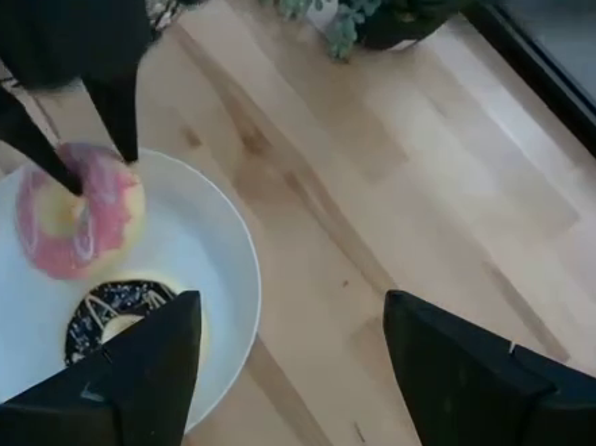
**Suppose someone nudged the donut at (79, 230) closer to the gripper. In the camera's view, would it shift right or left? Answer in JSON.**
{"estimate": "right"}

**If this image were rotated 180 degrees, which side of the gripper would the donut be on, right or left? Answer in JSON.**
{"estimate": "right"}

